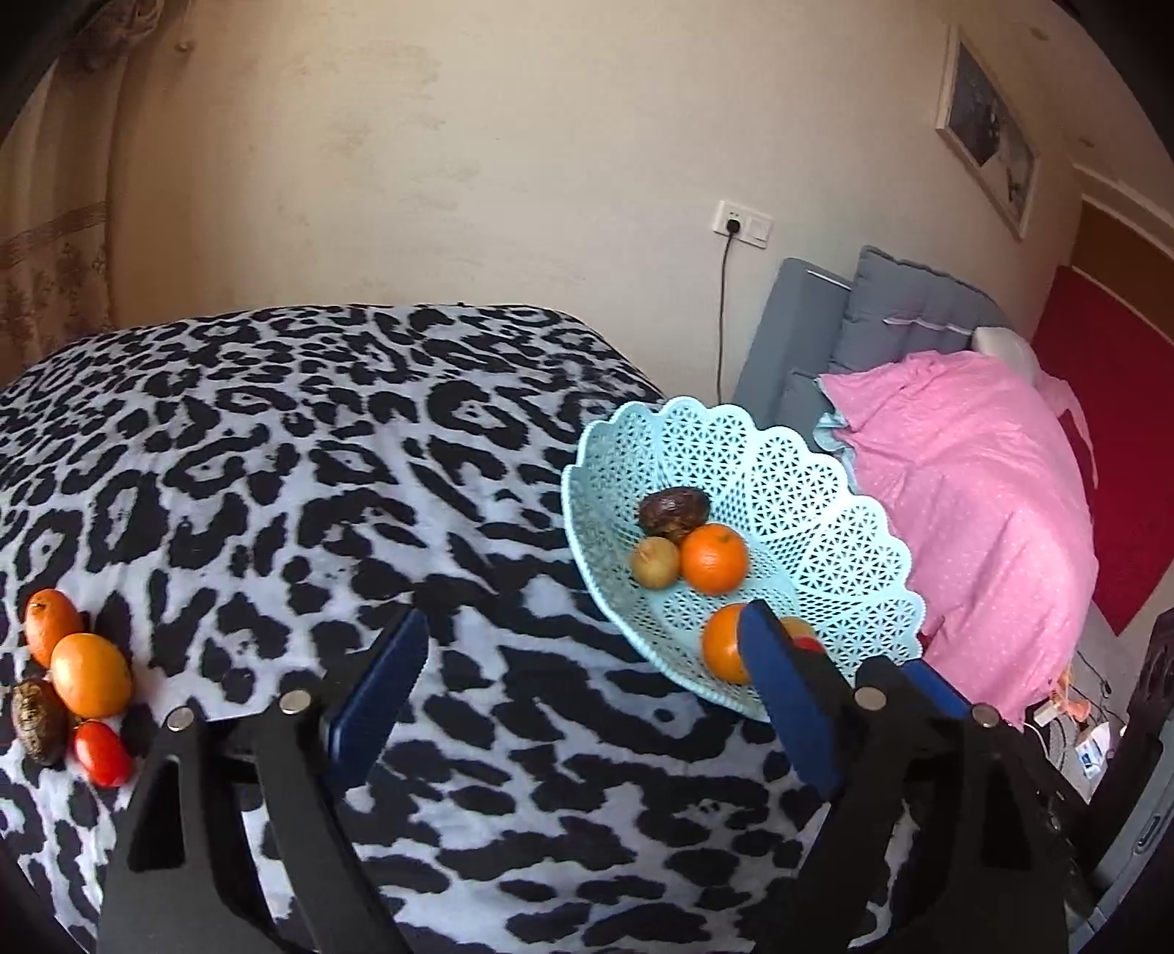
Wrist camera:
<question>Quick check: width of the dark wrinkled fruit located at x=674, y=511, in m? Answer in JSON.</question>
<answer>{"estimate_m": 0.039}</answer>
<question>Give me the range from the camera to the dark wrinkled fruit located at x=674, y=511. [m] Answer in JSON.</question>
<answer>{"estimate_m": 0.237}</answer>
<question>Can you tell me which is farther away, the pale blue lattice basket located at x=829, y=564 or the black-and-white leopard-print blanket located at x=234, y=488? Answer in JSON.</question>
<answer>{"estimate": "pale blue lattice basket"}</answer>
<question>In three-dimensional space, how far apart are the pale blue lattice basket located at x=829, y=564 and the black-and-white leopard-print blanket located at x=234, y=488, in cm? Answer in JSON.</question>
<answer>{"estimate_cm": 37.3}</answer>
